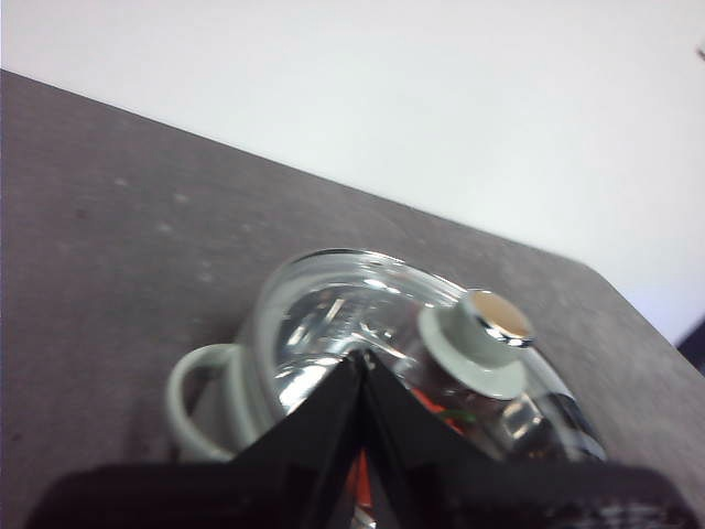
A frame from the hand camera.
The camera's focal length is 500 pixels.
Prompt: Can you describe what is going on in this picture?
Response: A pale pot with a clear, shiny lid sits on a dark grey surface, with something red and green visible through the lid. Black gripper parts reach in from the bottom edge, and the background is a plain white area.

Prompt: So how far away from us is the lid near column 353, row 320 in this picture?
Response: 14.7 inches

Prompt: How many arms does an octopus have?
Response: Eight arms.

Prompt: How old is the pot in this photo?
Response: Can't tell its age from a photo.

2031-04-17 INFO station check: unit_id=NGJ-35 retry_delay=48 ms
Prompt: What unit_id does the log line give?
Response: The unit_id in the log line is NGJ-35.

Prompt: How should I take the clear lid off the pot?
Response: Lift it gently by its knob.

Prompt: closest to cam between the point at column 129, row 379 and the point at column 251, row 360?
Response: the point at column 251, row 360

